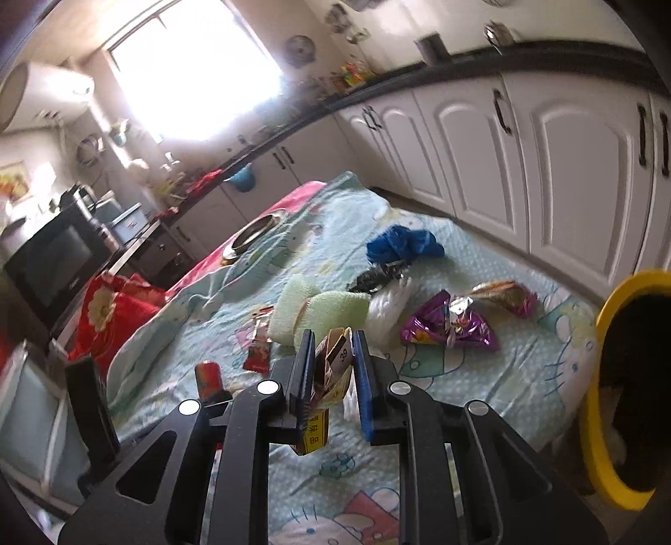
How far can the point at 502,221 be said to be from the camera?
75.8 centimetres

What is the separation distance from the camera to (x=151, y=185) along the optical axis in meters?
1.595

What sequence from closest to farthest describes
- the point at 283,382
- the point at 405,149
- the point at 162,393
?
the point at 283,382, the point at 162,393, the point at 405,149

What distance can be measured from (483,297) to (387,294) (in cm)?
8.5

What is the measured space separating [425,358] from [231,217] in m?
1.537

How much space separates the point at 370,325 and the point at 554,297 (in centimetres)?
17.6

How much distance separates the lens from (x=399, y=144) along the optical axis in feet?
3.450

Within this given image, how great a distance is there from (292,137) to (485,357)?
1573mm

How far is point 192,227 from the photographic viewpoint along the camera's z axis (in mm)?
1444

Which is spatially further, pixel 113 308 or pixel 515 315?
pixel 113 308

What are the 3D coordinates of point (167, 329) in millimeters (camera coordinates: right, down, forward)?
(-346, 113, 448)

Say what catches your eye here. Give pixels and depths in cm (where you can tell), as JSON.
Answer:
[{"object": "blue cloth", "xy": [402, 245], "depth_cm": 28.2}, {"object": "purple foil wrapper", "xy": [448, 329], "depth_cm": 18.6}, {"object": "carton", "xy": [331, 369], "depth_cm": 10.3}, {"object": "yellow-rimmed bin", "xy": [604, 419]}, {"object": "dark crumpled wrapper", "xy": [377, 275], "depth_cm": 23.6}]

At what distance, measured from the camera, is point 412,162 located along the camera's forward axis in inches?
42.20

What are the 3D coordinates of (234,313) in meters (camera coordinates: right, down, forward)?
(-0.160, 0.061, 0.393)

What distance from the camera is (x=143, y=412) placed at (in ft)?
1.058

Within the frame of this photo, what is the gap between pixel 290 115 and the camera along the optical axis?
1.734m

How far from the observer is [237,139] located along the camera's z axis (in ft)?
5.709

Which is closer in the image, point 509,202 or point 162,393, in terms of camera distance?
point 162,393
